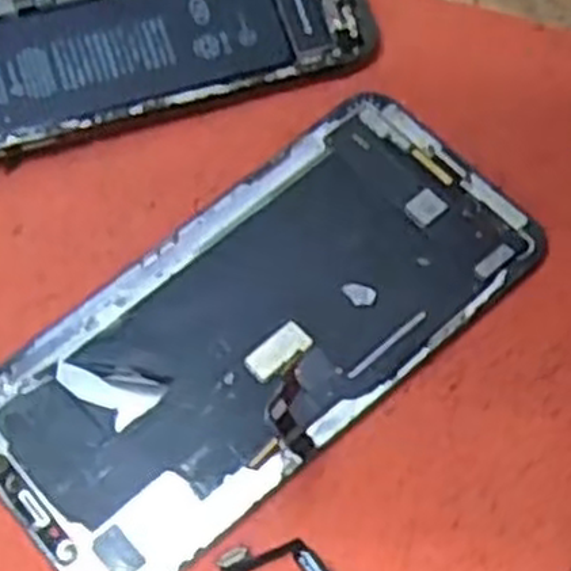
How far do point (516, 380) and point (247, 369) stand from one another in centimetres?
6.4

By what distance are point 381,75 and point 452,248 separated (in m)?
0.058

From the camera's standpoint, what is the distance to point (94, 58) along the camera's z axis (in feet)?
0.874

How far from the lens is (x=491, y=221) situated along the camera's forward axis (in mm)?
247

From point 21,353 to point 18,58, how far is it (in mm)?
80

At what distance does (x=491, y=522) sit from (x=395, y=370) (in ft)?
0.138

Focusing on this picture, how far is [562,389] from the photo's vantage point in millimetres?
227

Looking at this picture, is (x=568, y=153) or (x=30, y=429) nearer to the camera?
(x=30, y=429)

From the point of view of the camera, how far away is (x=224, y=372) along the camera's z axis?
233 millimetres

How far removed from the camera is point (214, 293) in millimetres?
243

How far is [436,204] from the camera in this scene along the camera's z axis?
0.249 metres

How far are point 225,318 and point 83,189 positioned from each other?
0.055 metres

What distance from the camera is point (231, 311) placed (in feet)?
0.788

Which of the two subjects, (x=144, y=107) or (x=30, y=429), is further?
(x=144, y=107)

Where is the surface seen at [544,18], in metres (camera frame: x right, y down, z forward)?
(0.075, -0.077, 0.288)

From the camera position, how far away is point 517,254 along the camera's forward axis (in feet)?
0.796

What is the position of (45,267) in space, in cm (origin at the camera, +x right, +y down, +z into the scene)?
(-6.1, -0.4, 25.3)

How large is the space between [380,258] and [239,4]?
8.4cm

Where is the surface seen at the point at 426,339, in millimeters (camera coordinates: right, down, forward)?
(34, 13, 235)

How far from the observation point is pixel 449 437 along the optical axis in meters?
0.225

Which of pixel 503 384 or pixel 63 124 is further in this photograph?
pixel 63 124
